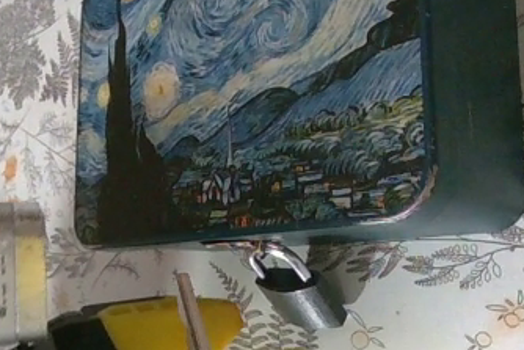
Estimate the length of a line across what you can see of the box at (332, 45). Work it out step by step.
Real size ≈ 18.4 cm
Edge pixels: (80, 53), (516, 40)
Apparent size = √((516 − 80)² + (53 − 40)²) = 436 px
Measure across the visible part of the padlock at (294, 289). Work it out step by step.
Real size ≈ 2.3 cm
Edge pixels: (274, 305), (316, 273)
Apparent size = √((316 − 274)² + (305 − 273)²) = 53 px
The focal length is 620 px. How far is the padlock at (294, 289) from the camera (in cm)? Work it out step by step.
Depth = focal length × real size ÷ apparent size = 620 × 2.3 ÷ 53 = 26.9 cm
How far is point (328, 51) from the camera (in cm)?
18.6
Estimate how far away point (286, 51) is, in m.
0.20
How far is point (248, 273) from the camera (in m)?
0.31
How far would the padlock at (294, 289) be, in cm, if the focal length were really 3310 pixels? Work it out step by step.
Depth = focal length × real size ÷ apparent size = 3310 × 2.3 ÷ 53 = 143.6 cm
